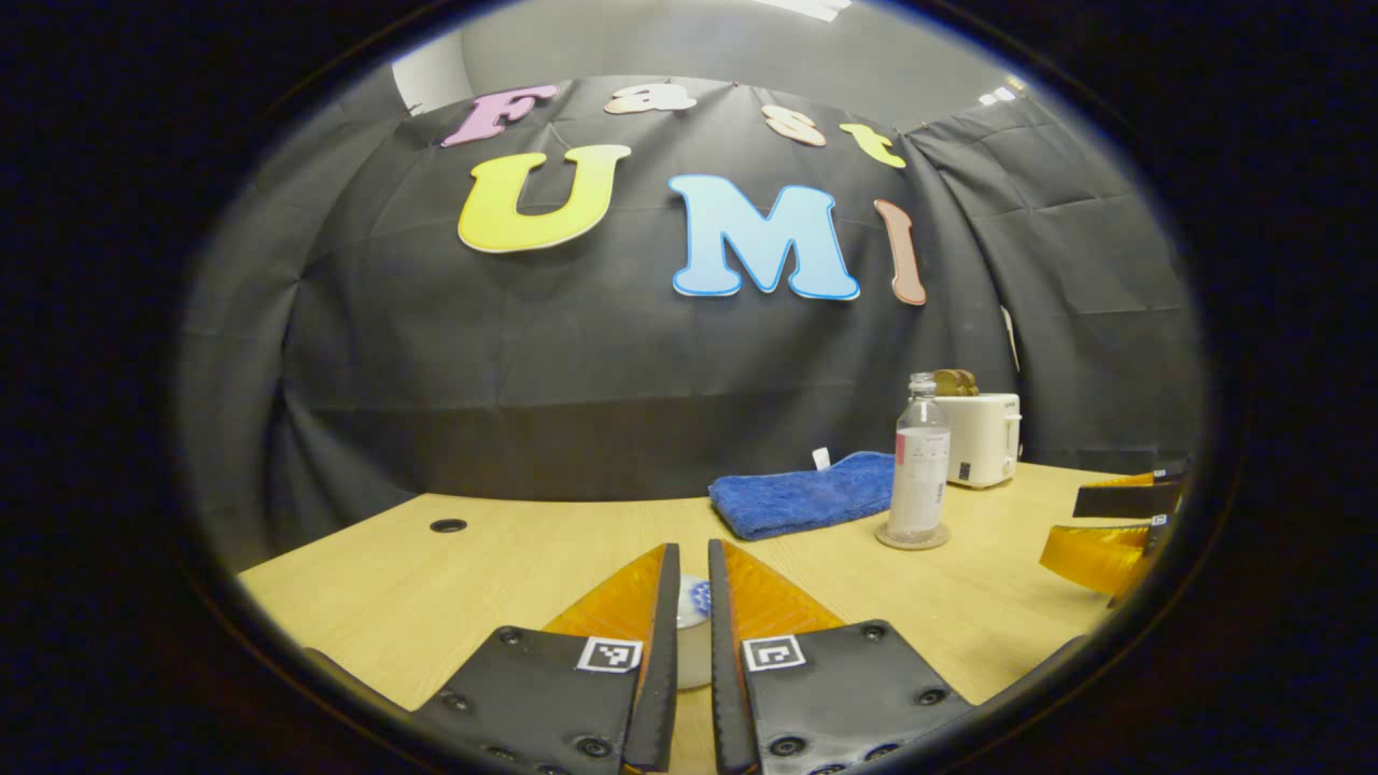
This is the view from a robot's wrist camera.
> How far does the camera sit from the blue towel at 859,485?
Estimated at 19.0 inches.
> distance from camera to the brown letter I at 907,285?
It's about 26.3 inches away.
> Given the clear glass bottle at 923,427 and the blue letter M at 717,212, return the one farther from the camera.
The blue letter M is further away.
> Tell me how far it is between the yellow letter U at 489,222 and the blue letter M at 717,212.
About 18.0 inches.
